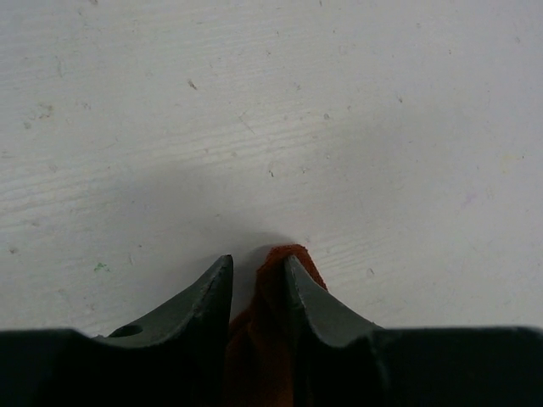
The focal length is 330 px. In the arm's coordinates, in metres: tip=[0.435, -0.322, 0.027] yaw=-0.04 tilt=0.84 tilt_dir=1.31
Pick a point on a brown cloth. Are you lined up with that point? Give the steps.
Brown cloth: pixel (257, 379)
Where the gripper would land, going straight down: (254, 256)
Offset right in the picture ≈ 0.001 m
Offset up in the picture ≈ -0.059 m
Picture right, in the arm's axes = (cos(yaw), sin(yaw)) = (cos(-0.04), sin(-0.04)) = (0.999, -0.040)
Picture up, in the arm's axes = (-sin(yaw), cos(yaw)) = (0.040, 0.999)
Move = offset right × picture right + offset up × picture up = 0.001 × (0.999, -0.040) + (-0.059) × (0.040, 0.999) = (-0.001, -0.059) m
New position = tip + move = (0.435, -0.322) + (-0.001, -0.059) = (0.434, -0.381) m
Distance to move = √((-0.001)² + (-0.059)²) = 0.059 m
Lined up (within 0.02 m)? 0.059 ≥ 0.02, so no
